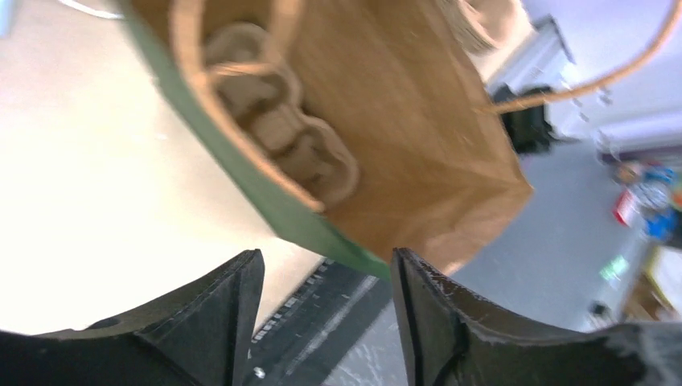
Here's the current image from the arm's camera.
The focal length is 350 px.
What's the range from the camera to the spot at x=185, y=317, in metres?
Around 0.079 metres
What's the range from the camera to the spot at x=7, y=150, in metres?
Around 0.303 metres
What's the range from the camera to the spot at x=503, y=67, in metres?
Around 0.597 metres
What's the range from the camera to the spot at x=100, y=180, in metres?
Around 0.335 metres
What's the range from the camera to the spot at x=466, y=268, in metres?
Around 0.552 metres
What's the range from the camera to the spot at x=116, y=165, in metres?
Around 0.341 metres
